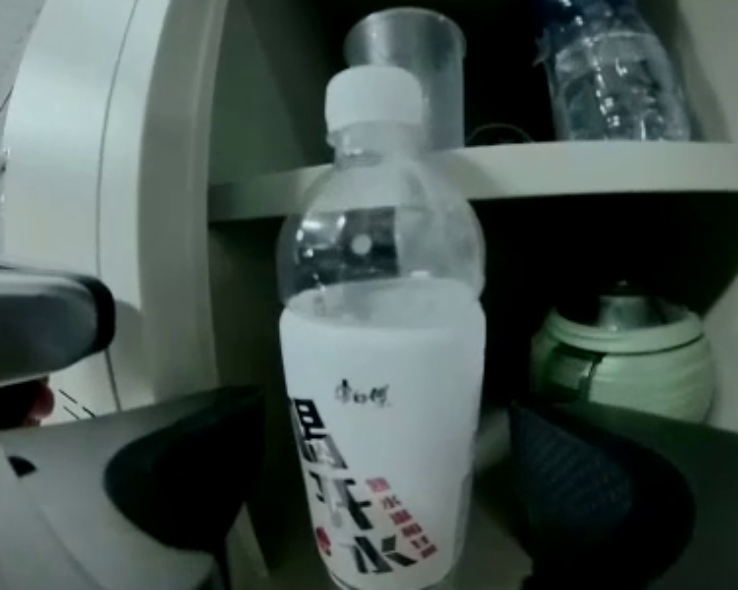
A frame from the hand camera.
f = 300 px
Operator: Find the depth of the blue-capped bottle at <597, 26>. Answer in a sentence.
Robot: That's 8.9 cm.
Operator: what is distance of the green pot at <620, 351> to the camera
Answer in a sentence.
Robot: That's 9.6 cm.
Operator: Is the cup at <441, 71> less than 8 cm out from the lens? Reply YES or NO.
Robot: NO
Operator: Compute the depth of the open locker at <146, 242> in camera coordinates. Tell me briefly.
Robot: 8.8 cm.
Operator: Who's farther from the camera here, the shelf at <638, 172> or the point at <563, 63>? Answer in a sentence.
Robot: The point at <563, 63> is the more distant one.
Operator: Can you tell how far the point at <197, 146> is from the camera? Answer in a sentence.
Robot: The point at <197, 146> sits about 10.0 cm away.
